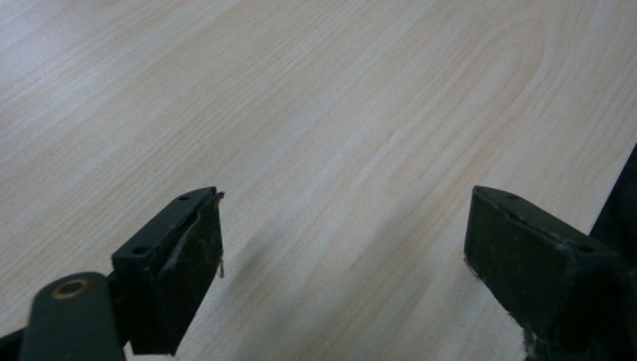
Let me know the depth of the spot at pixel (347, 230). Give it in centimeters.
Approximately 12.4 cm

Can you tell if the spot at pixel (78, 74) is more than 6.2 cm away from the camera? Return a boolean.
True

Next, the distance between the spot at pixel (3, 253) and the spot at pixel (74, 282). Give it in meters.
Approximately 0.095 m

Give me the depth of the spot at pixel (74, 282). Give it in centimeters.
Approximately 6.1 cm

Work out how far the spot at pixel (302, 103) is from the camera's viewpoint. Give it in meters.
Approximately 0.146 m

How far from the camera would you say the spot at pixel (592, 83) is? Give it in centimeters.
Approximately 14.9 cm

